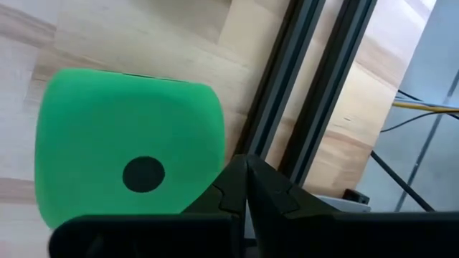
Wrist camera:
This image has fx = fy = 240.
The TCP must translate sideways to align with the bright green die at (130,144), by 2 inches to the left.
